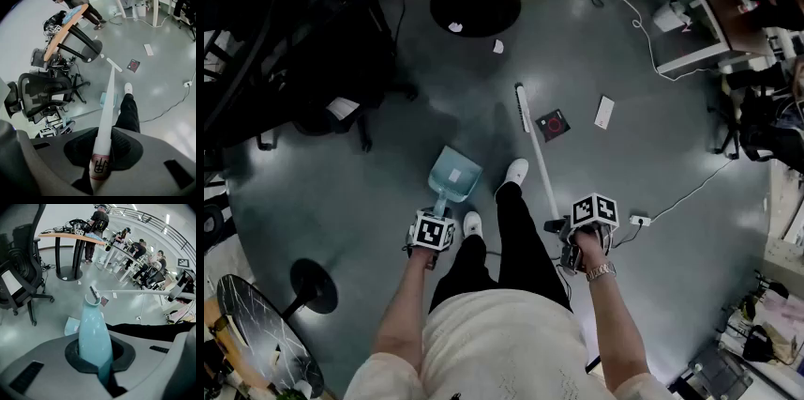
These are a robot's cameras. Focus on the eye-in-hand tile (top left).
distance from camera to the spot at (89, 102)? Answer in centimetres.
I'd say 114.1 cm.
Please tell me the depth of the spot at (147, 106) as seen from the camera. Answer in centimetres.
60.8 cm or so.
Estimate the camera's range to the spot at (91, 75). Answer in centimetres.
I'd say 106.5 cm.
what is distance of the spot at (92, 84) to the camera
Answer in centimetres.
The depth is 106.8 cm.
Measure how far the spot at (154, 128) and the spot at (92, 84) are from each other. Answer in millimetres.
Just about 1259 mm.
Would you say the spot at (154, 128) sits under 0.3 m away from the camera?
No.
